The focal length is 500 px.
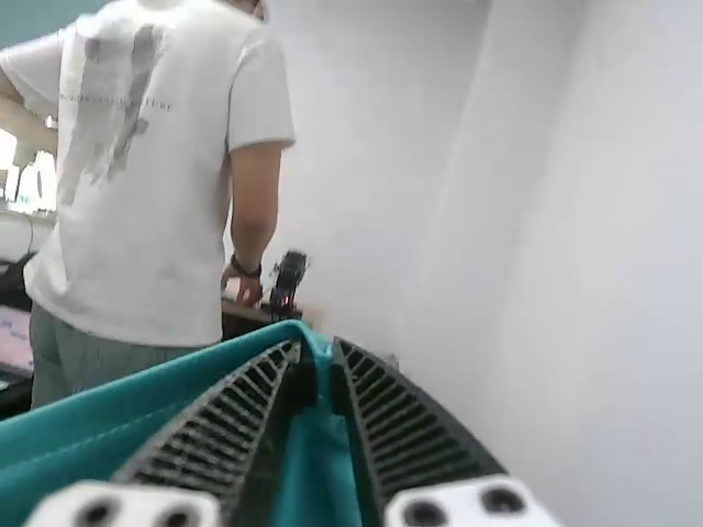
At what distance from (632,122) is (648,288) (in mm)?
487

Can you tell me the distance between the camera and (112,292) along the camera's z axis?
1028mm

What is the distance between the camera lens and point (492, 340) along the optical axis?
188.4 cm

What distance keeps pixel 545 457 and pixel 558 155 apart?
98.3 centimetres

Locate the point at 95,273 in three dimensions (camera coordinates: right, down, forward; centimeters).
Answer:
(-50.6, 3.3, 101.4)

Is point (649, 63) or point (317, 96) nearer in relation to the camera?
point (649, 63)

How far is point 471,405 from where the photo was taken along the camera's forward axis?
1959 mm

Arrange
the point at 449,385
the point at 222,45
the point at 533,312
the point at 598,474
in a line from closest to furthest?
1. the point at 222,45
2. the point at 598,474
3. the point at 533,312
4. the point at 449,385

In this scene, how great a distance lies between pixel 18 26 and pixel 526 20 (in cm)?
255.7

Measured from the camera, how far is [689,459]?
1.098 metres

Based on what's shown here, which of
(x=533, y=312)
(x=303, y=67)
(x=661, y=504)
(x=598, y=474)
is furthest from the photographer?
(x=303, y=67)

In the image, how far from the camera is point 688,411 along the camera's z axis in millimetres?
1118

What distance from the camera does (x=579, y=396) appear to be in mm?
1447

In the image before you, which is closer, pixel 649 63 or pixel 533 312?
pixel 649 63

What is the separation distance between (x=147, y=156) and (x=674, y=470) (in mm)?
1341

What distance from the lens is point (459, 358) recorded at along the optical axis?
6.829 ft

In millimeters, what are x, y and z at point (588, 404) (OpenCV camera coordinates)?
(683, 413, 1411)

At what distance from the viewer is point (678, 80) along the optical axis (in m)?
1.297

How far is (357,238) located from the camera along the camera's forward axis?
8.084ft

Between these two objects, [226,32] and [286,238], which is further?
[286,238]

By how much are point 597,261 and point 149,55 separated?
128.1cm

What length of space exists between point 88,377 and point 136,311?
0.172 m

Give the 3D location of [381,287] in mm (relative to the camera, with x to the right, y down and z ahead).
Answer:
(182, 147, 2491)
